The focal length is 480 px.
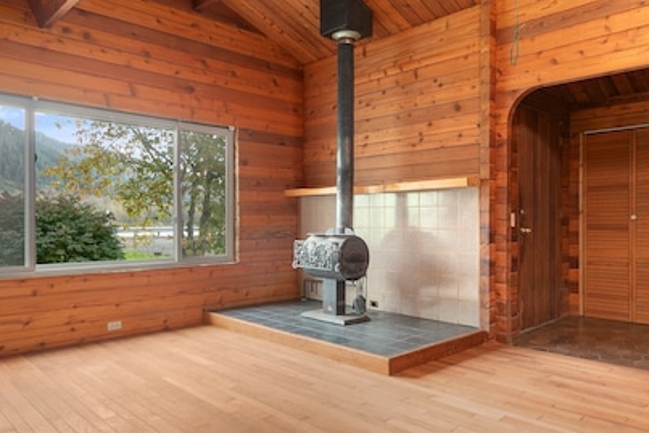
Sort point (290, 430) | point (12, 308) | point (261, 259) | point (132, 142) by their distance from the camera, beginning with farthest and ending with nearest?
point (261, 259)
point (132, 142)
point (12, 308)
point (290, 430)

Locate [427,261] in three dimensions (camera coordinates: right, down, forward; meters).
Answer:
(1.04, 0.45, 4.78)

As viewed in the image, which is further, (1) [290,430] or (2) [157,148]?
(2) [157,148]

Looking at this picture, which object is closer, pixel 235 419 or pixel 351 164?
pixel 235 419

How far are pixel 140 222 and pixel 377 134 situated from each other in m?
2.62

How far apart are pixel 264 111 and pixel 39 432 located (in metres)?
4.05

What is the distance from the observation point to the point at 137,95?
4.77 m

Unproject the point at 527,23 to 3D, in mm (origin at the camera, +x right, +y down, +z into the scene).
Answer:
(1749, -1660, 4097)

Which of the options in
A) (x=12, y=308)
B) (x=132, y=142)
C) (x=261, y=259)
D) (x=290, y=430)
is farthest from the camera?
(x=261, y=259)

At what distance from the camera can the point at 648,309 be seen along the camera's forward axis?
4926 millimetres

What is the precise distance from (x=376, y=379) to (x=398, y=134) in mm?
2677

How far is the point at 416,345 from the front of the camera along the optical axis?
12.4ft

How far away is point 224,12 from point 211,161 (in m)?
1.68

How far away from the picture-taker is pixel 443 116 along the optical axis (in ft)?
15.3

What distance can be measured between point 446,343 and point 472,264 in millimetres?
876

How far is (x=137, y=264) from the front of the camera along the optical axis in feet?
15.7

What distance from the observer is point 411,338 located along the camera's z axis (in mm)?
3984

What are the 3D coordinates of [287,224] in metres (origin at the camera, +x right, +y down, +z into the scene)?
(-0.45, 0.10, 6.00)

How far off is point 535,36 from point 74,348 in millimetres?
4780

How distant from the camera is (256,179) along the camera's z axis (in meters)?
5.70

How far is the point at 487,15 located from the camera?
4.25m

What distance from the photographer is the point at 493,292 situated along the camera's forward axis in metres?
4.27

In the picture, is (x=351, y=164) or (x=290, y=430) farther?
(x=351, y=164)
